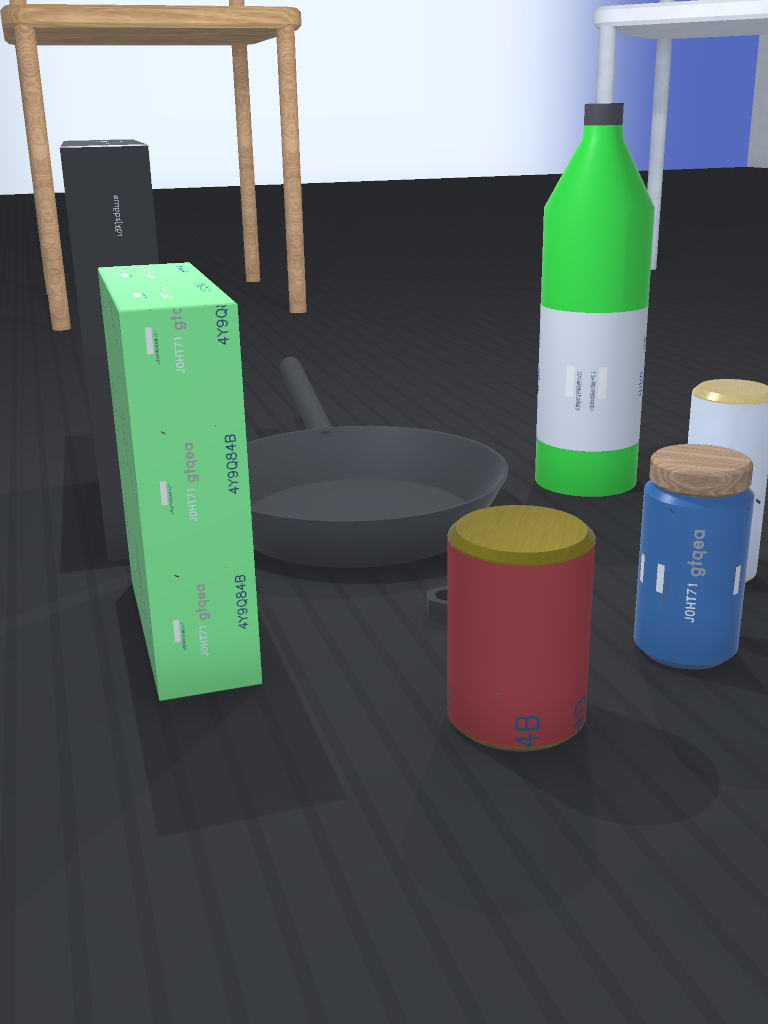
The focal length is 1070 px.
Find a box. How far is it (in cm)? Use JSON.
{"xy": [184, 474], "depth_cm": 56.0}
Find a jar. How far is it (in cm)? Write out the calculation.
Position in the image: (693, 555)
Edges: (681, 668), (704, 445)
Apparent span = √((704 - 681)² + (668 - 445)²) = 224 px
Physical span ≈ 12.9 cm
Distance from the camera = focal length × physical span / apparent span = 1070 × 12.9 / 224 = 61.6 cm
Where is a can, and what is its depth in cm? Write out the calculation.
Position in the image: (519, 625)
Edges: (517, 750), (522, 505)
Apparent span = √((522 - 517)² + (750 - 505)²) = 245 px
Physical span ≈ 12.6 cm
Distance from the camera = focal length × physical span / apparent span = 1070 × 12.6 / 245 = 55.0 cm
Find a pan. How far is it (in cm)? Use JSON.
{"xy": [362, 488], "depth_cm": 92.3}
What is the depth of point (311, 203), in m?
3.95
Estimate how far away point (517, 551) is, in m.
0.51
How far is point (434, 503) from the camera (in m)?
0.88
